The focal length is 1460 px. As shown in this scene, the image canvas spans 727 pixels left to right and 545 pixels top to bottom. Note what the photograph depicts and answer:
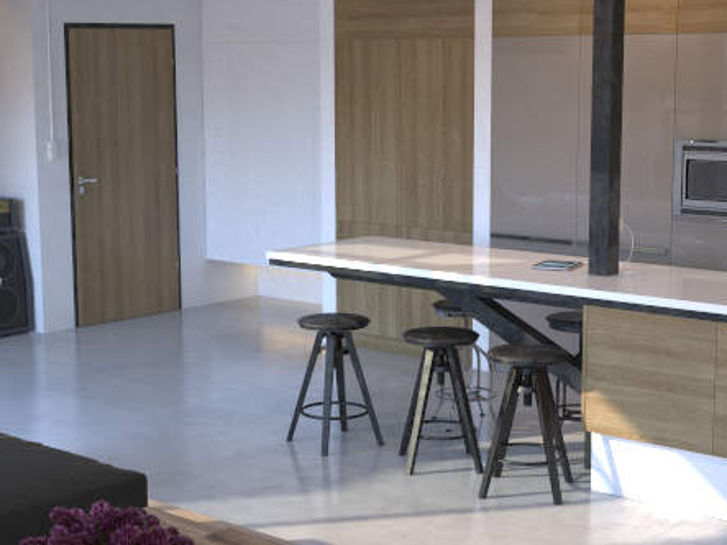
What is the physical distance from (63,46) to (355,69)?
2.15m

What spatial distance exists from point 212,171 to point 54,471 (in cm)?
649

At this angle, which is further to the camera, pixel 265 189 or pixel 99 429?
pixel 265 189

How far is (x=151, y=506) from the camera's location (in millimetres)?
5854

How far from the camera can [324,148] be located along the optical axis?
9.49 m

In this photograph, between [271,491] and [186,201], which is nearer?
[271,491]

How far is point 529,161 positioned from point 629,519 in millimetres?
2952

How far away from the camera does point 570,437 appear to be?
729 cm

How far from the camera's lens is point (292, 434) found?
7.22 metres

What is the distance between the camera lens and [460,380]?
6.67 meters

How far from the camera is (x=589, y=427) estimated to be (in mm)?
6273

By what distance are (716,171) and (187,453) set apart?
10.2ft

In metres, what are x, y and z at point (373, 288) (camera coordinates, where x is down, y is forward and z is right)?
(0.10, 9.34, 0.06)

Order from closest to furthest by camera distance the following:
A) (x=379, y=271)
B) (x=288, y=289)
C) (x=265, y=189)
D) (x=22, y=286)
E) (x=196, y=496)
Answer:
1. (x=196, y=496)
2. (x=379, y=271)
3. (x=22, y=286)
4. (x=265, y=189)
5. (x=288, y=289)

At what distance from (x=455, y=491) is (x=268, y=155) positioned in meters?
4.71

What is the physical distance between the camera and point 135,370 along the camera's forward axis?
8871 millimetres

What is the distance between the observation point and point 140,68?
10.5m

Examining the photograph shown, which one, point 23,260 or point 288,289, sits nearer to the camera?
point 23,260

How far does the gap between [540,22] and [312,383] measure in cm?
245

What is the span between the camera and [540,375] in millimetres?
6255

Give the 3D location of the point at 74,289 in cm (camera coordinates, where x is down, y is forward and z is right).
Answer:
(12, 1023, -204)

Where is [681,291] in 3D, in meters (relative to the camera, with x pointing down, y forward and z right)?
(0.08, 6.13, 1.33)

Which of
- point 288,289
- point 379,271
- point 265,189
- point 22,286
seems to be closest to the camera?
point 379,271
